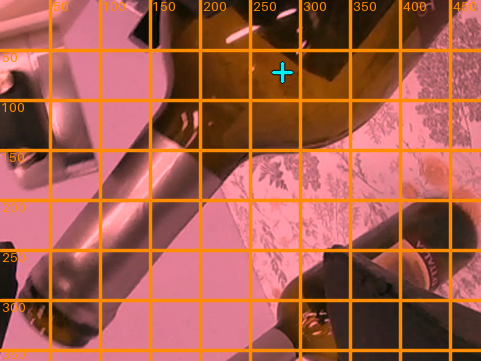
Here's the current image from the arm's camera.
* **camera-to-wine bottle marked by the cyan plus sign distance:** 0.138 m
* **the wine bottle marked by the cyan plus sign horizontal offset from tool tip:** right by 0.030 m
